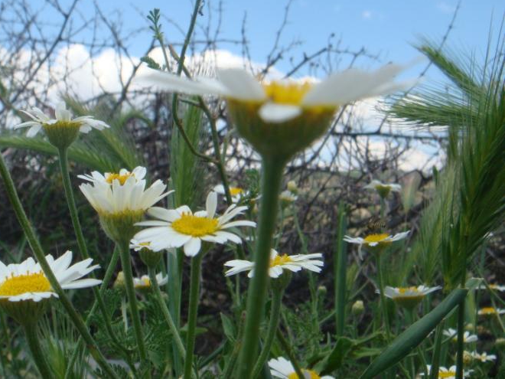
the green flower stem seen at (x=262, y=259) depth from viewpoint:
153 millimeters.
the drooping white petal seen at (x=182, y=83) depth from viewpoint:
148 millimeters.
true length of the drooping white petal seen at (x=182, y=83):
15 millimeters.
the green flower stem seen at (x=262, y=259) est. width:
3 millimeters.
